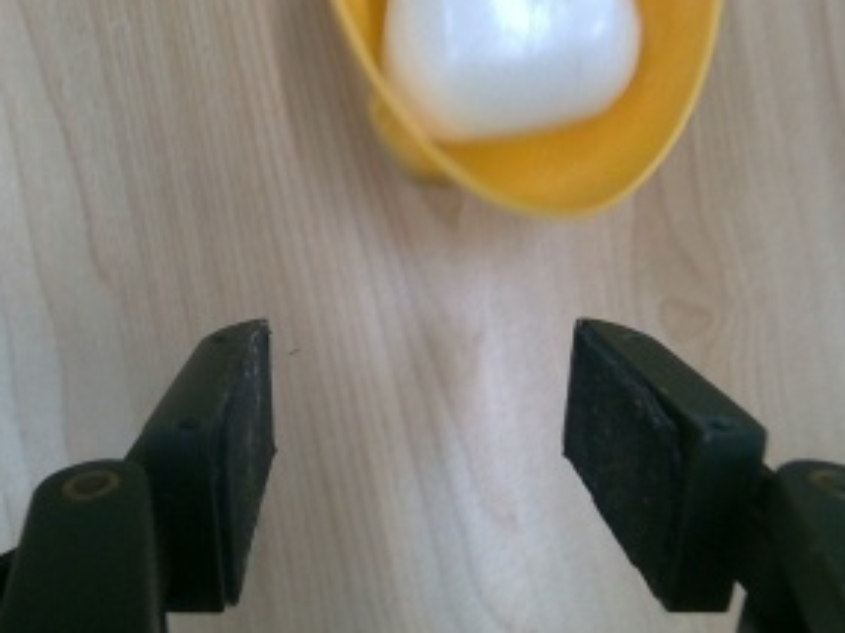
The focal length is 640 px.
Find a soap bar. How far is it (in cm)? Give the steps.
Position in the image: (509, 54)
Edge pixels: (382, 62), (636, 62)
Size in pixels = 636 - 382 = 254 px
Physical size ≈ 5.0 cm
Depth = focal length · physical size / size in pixels = 640 · 5.0 / 254 = 12.6 cm
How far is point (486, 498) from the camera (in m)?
0.175
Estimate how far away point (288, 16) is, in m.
0.170
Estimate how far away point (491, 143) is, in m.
0.130
